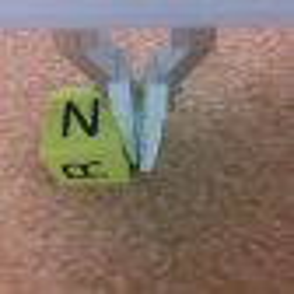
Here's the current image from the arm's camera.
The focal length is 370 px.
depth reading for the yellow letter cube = 22.4 centimeters.
